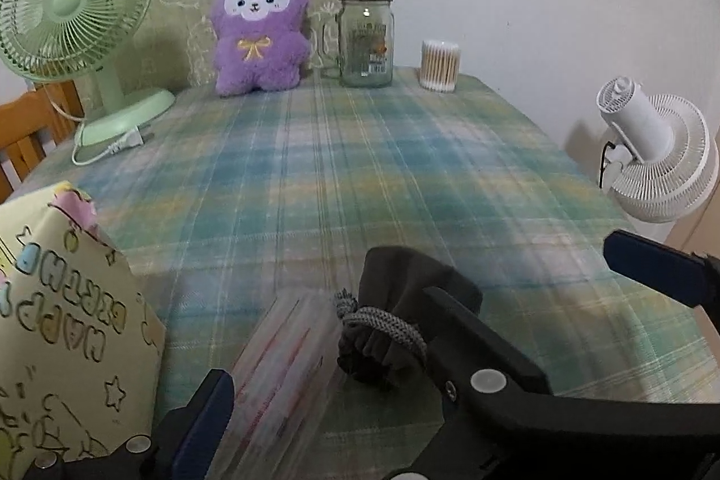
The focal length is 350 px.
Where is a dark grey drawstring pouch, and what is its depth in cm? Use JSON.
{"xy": [380, 346], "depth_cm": 12.5}
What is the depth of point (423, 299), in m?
0.10
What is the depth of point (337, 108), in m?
0.37
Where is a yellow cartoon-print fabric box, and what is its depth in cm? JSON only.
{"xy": [65, 356], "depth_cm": 8.1}
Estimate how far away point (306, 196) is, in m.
0.25
